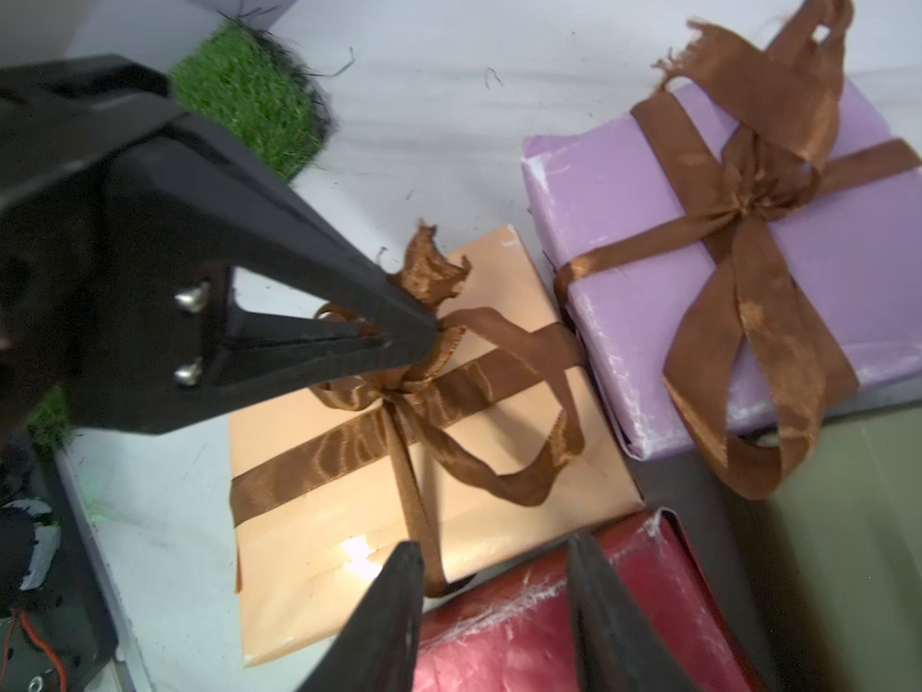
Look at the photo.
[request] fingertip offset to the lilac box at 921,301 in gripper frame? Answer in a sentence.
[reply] To bring the fingertips to the lilac box at 921,301, the gripper must move 138 mm right, 42 mm up and 55 mm forward.
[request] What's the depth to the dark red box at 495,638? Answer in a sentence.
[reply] From the viewpoint of this photo, the dark red box at 495,638 is 127 mm away.
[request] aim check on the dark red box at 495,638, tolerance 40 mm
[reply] No.
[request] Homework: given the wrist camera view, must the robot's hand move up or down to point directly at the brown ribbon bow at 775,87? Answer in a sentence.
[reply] In the wrist camera image, pointing straight at the brown ribbon bow at 775,87 requires the gripper to move up.
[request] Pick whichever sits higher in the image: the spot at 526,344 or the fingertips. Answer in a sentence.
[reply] In the image, the spot at 526,344 appears higher than the fingertips.
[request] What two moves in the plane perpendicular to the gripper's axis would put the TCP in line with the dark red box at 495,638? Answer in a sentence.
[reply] The alignment correction needed for the dark red box at 495,638 in the end effector's frame is 1 mm right and 51 mm down.
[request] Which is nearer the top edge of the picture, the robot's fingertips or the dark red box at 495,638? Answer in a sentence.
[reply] The robot's fingertips are nearer the top of the picture than the dark red box at 495,638.
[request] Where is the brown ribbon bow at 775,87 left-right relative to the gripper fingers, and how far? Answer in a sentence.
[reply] The off-center distance of the brown ribbon bow at 775,87 from the gripper centerline is 104 mm right.
